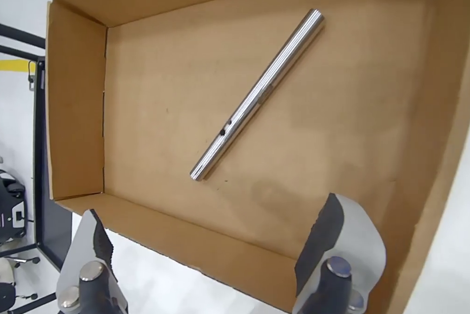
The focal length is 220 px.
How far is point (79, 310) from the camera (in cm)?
7.6
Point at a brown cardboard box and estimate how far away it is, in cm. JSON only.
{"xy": [171, 30], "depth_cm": 21.6}
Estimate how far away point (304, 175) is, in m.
0.174
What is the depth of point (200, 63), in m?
0.206
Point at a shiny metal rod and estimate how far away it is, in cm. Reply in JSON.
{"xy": [312, 23], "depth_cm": 14.5}
